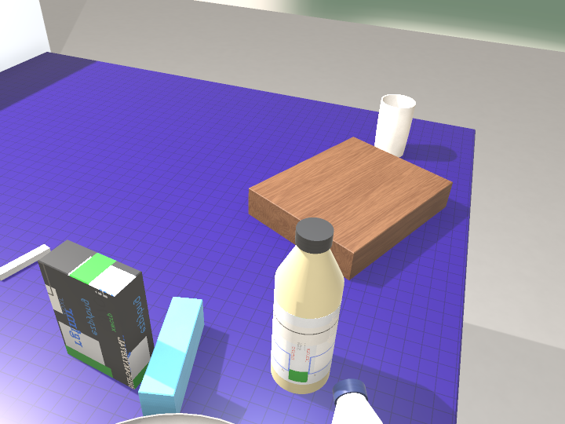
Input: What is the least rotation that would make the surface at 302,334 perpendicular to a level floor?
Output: 0 deg.
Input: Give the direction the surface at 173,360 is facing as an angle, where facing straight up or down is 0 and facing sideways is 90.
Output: 0 deg.
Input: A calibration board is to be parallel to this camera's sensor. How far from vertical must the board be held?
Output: 36 deg.
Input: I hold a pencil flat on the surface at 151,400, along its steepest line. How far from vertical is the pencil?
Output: 0 deg.
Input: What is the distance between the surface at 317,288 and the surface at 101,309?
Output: 180mm.
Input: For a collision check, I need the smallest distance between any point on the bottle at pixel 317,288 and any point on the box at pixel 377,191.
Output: 111mm.
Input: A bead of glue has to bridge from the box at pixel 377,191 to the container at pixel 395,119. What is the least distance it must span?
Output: 49mm.
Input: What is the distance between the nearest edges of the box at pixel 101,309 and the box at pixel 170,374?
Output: 4mm.
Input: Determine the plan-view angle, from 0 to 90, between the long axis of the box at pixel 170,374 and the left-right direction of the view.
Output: 85 deg.
